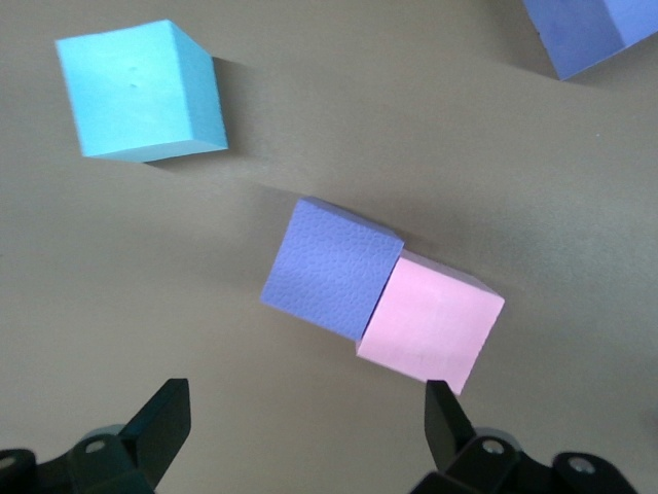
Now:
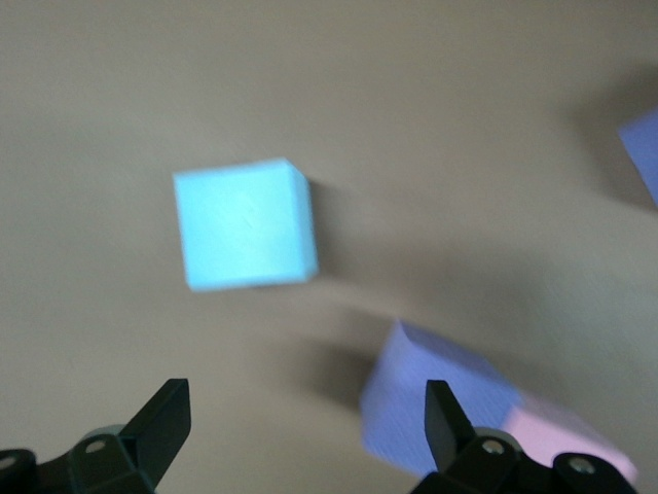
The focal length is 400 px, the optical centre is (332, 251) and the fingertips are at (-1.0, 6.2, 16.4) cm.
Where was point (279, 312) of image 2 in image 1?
[192, 192]
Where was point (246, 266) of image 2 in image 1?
[137, 129]
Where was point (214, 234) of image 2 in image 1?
[102, 98]
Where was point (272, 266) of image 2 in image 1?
[162, 128]
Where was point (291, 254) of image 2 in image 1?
[181, 117]
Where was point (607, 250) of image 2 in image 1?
[507, 117]
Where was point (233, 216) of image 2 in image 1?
[119, 80]
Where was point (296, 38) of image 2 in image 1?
out of view
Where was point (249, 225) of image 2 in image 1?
[136, 87]
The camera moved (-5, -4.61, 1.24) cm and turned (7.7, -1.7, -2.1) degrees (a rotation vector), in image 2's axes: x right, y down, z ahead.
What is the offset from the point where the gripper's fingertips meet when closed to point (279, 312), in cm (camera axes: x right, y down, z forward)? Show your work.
Same point in image 1: (192, 192)
Lens distortion: small
Corrected for the turn = (192, 192) rotated by (-7.7, 1.7, 2.1) degrees = (208, 242)
Shift in x = 208 - 279 = -71 px
Pixels from centre = 208 - 332 = -124 px
Depth = (focal length × move right - pixels from centre × move ahead) / shift = (400 × (-5) - (-124) × 1.24) / (-71) = (-2000 - (-153.76)) / (-71) = -1846.24 / (-71) = 26.0 cm
Right of the camera = (x - centre x) × depth / focal length = (279 - 332) × 26.0 / 400 = -3.4 cm
Down from the camera = (y - centre y) × depth / focal length = (312 - 251) × 26.0 / 400 = 4.0 cm
From the fingertips = (right, down, depth) - fingertips = (-3.4, 4.0, 26.0) - (-1.0, 6.2, 16.4) = (-2.4, -2.2, 9.6) cm
Between the fingers? no
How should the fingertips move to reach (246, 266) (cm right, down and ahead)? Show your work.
Same point in image 1: (137, 129)
Lens distortion: small
Corrected for the turn = (137, 129) rotated by (-7.7, 1.7, 2.1) degrees = (161, 181)
Shift in x = 161 - 246 = -85 px
Pixels from centre = 161 - 332 = -171 px
Depth = (focal length × move right - pixels from centre × move ahead) / shift = (400 × (-5) - (-171) × 1.24) / (-85) = (-2000 - (-212.04)) / (-85) = -1787.96 / (-85) = 21.0 cm
Right of the camera = (x - centre x) × depth / focal length = (246 - 332) × 21.0 / 400 = -4.5 cm
Down from the camera = (y - centre y) × depth / focal length = (266 - 251) × 21.0 / 400 = 0.8 cm
From the fingertips = (right, down, depth) - fingertips = (-4.5, 0.8, 21.0) - (-1.0, 6.2, 16.4) = (-3.5, -5.4, 4.6) cm
Between the fingers? no
